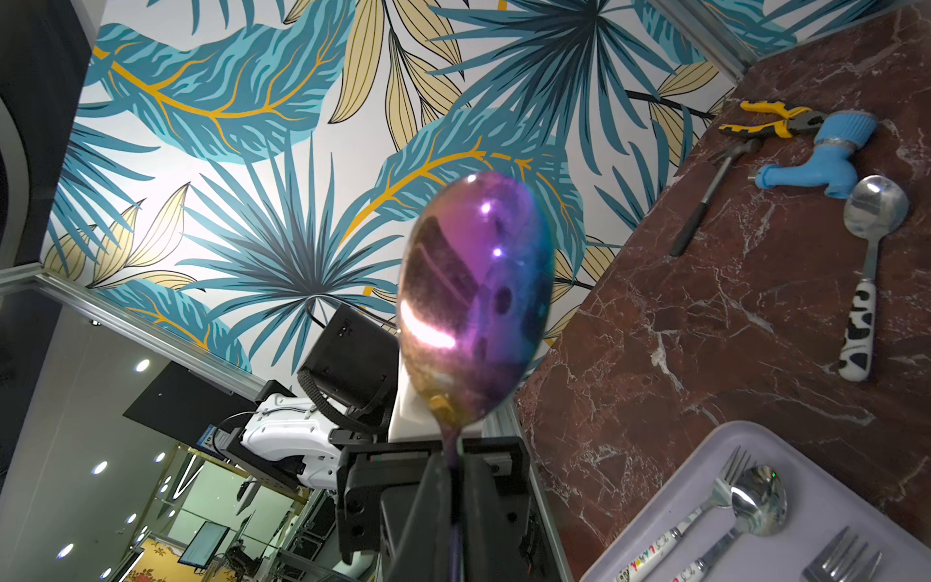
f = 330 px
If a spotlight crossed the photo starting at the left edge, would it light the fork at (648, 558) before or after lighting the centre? after
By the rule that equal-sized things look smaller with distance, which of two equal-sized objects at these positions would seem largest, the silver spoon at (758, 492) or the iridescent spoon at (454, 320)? the iridescent spoon
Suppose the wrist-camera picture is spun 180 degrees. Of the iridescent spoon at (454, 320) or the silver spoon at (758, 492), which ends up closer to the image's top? the silver spoon
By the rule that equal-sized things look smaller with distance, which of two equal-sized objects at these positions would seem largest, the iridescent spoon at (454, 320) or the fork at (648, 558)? the iridescent spoon
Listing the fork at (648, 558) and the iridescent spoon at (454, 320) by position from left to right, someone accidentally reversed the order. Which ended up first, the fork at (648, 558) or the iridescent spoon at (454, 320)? the fork
